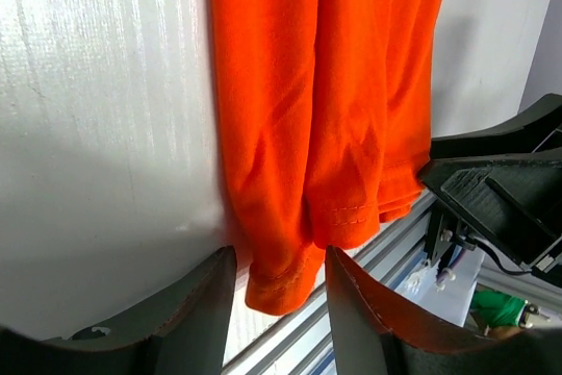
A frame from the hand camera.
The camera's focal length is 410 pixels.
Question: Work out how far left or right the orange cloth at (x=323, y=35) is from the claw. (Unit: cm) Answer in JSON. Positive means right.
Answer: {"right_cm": 2.0}

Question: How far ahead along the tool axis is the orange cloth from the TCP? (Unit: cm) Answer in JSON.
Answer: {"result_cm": 5.2}

